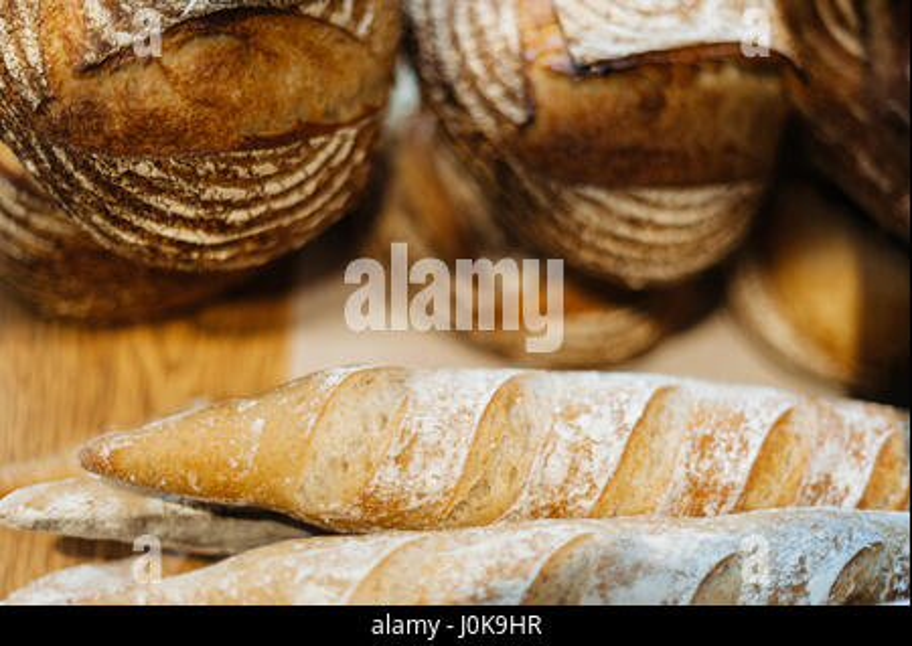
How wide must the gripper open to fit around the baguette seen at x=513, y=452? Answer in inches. 2.5
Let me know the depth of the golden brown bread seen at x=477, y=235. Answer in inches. 28.1
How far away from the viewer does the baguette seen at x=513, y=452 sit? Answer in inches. 23.5
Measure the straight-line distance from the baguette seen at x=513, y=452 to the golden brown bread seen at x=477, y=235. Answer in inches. 6.1
